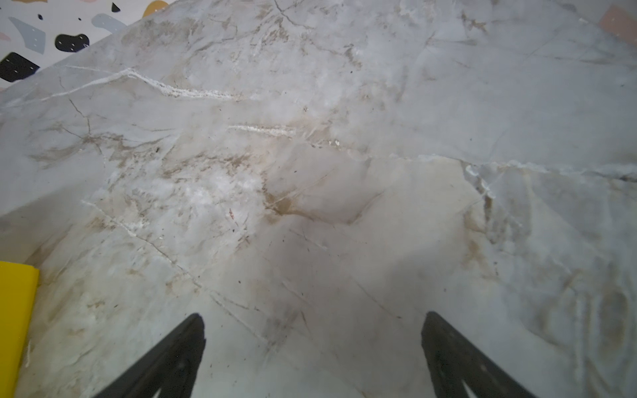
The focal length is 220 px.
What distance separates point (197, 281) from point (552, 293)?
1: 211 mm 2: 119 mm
1
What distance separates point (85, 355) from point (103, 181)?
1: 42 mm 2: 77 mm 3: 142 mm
3
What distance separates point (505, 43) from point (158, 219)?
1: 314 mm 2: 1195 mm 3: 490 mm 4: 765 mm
1
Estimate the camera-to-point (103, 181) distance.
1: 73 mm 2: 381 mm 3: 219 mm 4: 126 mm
3
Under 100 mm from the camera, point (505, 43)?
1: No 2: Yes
1
